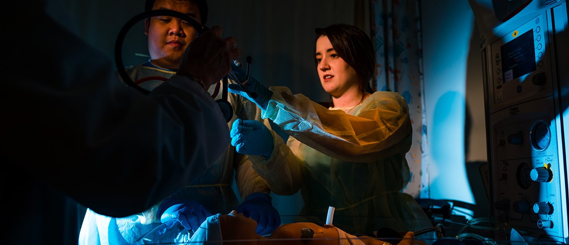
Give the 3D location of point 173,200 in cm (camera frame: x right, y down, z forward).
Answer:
(-34, 24, 129)

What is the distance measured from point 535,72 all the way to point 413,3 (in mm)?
1348

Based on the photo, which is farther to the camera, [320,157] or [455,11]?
[455,11]

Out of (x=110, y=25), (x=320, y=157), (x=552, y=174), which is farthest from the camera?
(x=110, y=25)

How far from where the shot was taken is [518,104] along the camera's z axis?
1.14 m

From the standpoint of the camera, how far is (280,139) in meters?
1.43

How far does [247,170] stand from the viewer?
1.57 meters

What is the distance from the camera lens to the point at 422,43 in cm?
230

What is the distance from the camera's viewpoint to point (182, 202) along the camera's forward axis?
1247 millimetres

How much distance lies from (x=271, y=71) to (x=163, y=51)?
0.65 meters

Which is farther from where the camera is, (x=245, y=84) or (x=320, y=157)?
(x=320, y=157)

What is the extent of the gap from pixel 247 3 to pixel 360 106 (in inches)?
37.9

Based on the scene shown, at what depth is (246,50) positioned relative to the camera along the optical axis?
2.12 m

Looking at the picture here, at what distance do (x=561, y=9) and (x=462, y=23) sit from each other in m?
1.00

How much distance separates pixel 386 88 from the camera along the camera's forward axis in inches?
86.3

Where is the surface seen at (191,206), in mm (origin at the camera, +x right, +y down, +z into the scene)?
(-268, 243, 1202)

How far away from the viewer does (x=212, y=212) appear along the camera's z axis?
4.30 feet

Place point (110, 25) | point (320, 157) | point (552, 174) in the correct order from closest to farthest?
point (552, 174) → point (320, 157) → point (110, 25)

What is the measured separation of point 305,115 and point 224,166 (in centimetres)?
49

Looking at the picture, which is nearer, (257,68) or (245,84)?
(245,84)

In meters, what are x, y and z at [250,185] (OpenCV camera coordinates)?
(-0.12, 0.23, 1.50)

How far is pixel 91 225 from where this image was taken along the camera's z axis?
133 cm

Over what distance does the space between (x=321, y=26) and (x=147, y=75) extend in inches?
39.8
